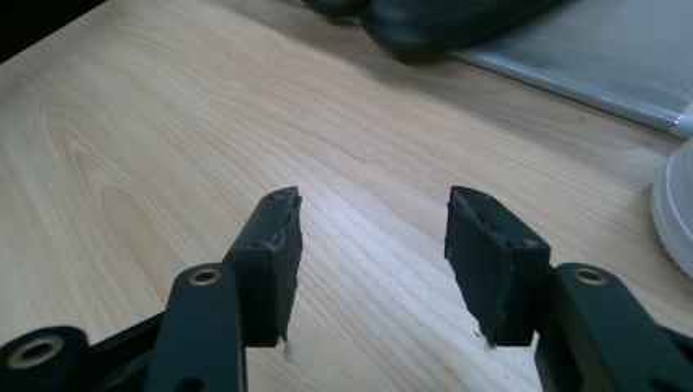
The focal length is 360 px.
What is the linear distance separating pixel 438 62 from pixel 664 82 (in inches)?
5.17

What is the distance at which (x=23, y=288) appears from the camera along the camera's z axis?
22.5cm

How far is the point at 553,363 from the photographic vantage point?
0.067 m

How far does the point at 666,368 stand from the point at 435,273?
126 millimetres

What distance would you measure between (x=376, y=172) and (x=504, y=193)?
0.072 m

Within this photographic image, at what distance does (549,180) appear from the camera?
0.617ft

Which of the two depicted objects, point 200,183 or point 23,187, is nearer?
point 200,183

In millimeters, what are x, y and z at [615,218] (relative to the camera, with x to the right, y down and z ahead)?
(130, 11, 170)

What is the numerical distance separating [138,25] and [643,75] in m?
0.471

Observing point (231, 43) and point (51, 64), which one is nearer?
point (231, 43)

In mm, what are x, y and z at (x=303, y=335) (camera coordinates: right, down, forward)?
(-20, 68, 171)

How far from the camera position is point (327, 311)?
0.574 ft

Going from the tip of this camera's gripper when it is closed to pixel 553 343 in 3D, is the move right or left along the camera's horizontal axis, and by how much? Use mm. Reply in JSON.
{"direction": "right", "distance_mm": 31}

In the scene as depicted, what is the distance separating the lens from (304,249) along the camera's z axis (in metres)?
0.197

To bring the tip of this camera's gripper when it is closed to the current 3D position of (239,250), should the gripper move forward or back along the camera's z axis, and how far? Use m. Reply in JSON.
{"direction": "back", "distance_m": 0.040}

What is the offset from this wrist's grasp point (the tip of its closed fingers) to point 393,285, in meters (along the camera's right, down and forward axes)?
(0.015, 0.038, 0.063)

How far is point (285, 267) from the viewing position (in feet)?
0.263

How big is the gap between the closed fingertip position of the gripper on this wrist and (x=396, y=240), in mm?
79

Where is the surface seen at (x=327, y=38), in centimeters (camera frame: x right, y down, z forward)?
(-1.5, -13.6, 30.5)

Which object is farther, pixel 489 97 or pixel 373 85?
pixel 373 85

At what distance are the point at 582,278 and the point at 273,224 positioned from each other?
0.211 feet

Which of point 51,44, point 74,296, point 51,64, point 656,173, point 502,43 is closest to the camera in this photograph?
point 656,173

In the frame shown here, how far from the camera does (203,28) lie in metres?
0.363

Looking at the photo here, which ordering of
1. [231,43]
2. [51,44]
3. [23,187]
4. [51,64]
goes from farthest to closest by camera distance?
[51,44]
[51,64]
[231,43]
[23,187]

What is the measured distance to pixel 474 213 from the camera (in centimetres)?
8.7

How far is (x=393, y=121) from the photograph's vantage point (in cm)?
23.5

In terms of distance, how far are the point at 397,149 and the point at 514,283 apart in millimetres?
156
